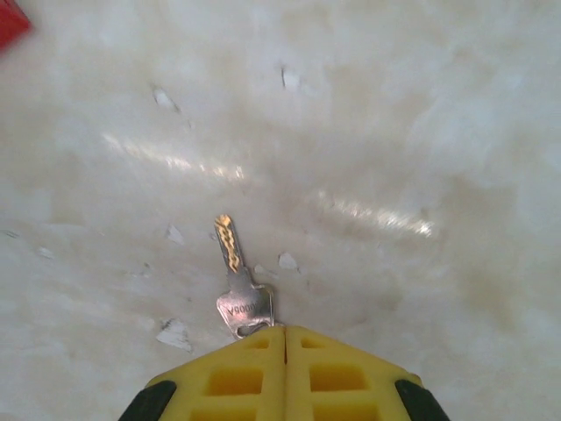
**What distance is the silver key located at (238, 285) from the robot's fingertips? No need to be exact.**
5 centimeters

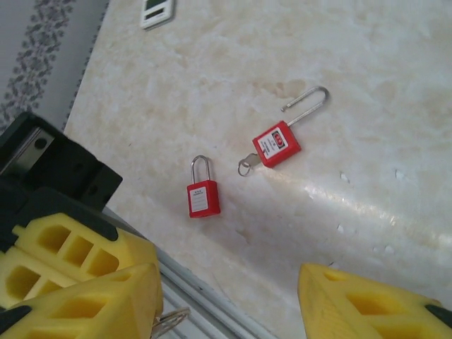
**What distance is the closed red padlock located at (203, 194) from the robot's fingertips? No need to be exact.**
28 centimeters

